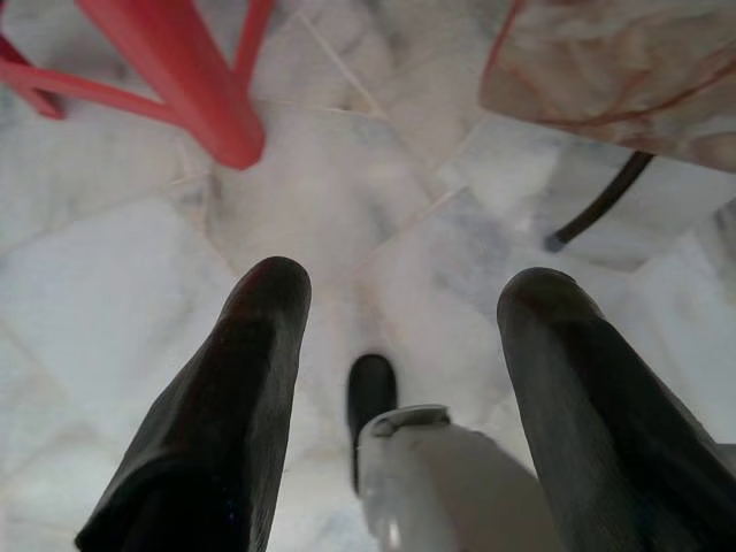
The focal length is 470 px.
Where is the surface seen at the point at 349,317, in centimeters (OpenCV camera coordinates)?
(-3.2, 6.1, 66.9)

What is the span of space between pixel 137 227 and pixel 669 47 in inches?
25.70

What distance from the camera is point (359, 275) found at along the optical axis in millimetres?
673

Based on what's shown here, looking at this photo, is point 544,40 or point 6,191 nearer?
point 544,40

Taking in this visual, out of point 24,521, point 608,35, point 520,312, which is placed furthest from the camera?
point 24,521

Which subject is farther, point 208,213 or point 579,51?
point 208,213

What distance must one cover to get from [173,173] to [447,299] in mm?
438

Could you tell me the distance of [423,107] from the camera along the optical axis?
688 millimetres

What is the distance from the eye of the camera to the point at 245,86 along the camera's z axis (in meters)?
0.59

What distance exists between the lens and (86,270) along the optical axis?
668 millimetres

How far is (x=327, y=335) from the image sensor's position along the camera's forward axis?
0.67 metres

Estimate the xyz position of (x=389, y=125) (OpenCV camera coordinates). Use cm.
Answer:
(2.6, -21.9, 68.6)

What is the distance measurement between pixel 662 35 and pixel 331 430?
1.882 ft

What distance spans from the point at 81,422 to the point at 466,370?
0.55m

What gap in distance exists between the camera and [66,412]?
2.162 ft

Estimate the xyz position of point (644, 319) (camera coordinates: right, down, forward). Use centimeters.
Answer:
(39.9, 6.4, 67.8)

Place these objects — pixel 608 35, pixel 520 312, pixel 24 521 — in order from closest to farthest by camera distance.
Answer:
1. pixel 520 312
2. pixel 608 35
3. pixel 24 521

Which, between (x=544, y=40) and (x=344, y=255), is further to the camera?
(x=344, y=255)

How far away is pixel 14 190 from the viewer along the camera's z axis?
0.68 meters

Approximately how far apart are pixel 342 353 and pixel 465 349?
0.577ft

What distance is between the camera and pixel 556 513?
3.01 inches

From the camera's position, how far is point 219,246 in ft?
2.20

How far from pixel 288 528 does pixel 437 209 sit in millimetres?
497
